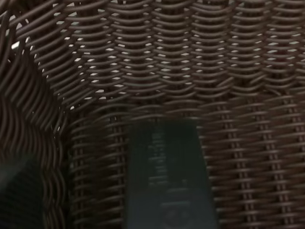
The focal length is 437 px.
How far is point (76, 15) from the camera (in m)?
0.217
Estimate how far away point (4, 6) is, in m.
0.193
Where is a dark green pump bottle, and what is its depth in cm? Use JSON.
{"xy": [164, 175], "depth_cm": 17.3}
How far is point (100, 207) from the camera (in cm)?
23.9
